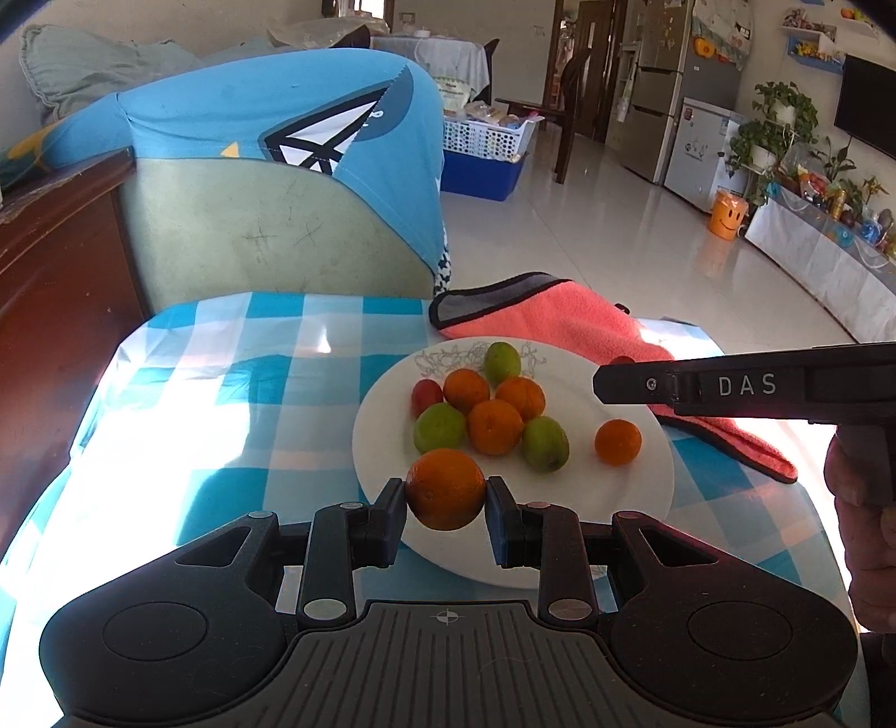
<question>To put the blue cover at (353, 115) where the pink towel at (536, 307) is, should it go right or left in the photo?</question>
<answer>Right.</answer>
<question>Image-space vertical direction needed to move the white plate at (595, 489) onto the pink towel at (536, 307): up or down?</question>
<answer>Up.</answer>
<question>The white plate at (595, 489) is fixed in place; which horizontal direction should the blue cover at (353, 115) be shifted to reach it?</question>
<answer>Right.</answer>
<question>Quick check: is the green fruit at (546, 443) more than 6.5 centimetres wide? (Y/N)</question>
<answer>N.</answer>
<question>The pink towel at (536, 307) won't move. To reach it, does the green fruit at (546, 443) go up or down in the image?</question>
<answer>Up.</answer>
